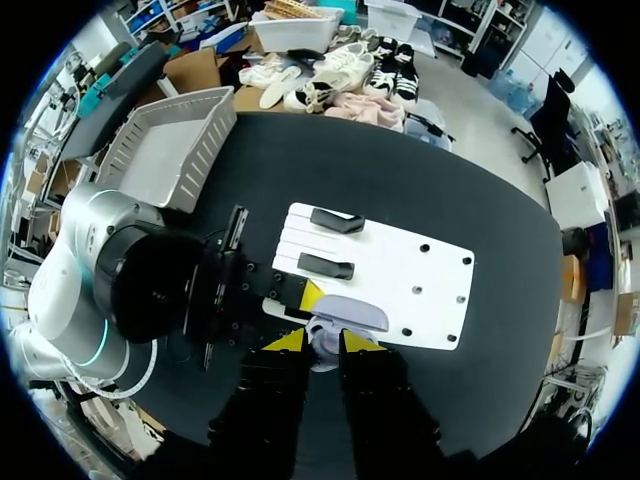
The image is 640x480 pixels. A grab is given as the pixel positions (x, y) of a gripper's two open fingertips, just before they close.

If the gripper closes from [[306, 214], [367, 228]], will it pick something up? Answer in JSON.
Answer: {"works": true}

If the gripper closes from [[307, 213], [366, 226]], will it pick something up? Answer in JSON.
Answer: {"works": true}

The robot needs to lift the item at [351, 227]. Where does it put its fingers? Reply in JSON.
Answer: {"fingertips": [[332, 239], [339, 210]]}

